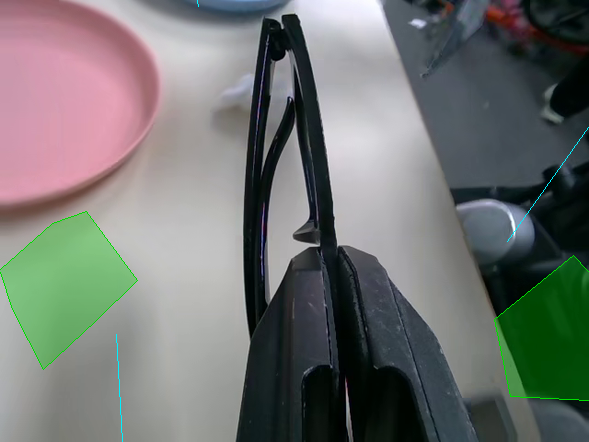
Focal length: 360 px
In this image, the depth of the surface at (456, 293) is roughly 0.26 m.
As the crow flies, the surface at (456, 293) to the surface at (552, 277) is 0.19 m.
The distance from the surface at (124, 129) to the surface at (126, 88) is 0.04 m.
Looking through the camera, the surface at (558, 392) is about 0.37 m away.
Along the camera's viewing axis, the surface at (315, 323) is 0.06 m out.
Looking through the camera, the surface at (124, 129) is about 0.26 m away.
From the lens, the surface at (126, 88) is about 0.27 m away.
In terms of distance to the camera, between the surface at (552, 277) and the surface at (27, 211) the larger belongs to the surface at (552, 277).
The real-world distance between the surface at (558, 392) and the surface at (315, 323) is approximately 0.43 m.
